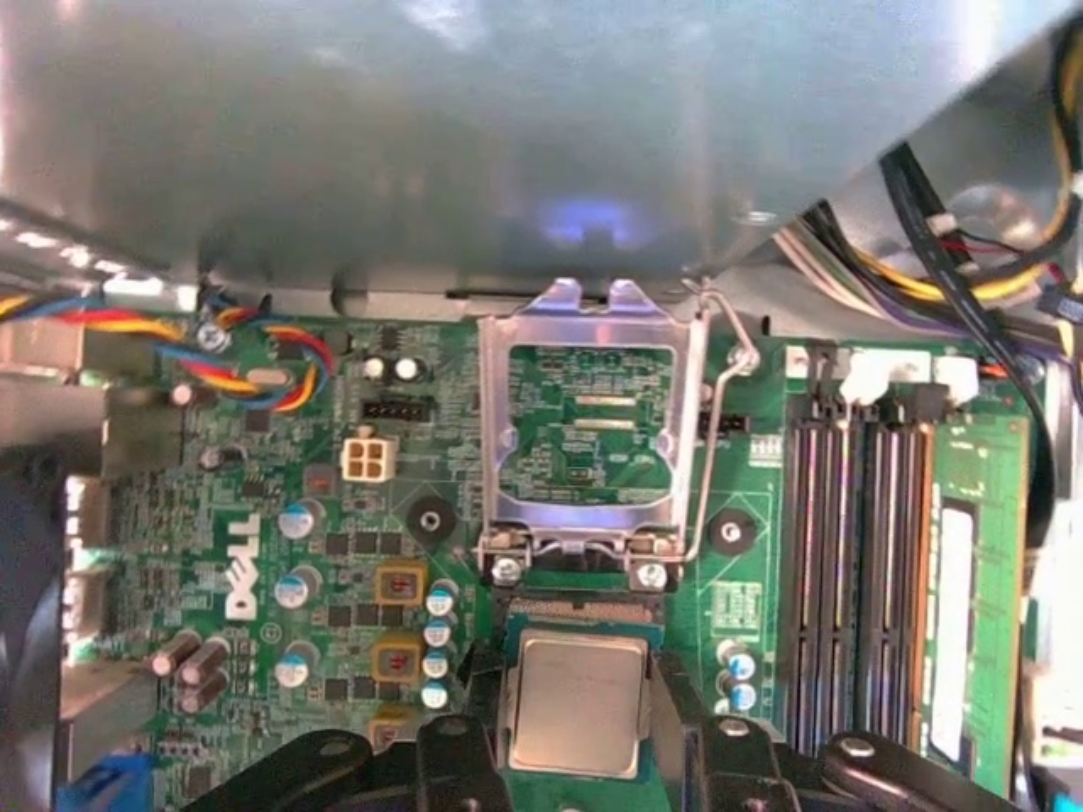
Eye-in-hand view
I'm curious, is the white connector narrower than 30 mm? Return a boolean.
True

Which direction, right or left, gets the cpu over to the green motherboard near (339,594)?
Left.

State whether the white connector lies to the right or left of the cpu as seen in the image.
Left.

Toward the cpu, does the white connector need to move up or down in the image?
Down.

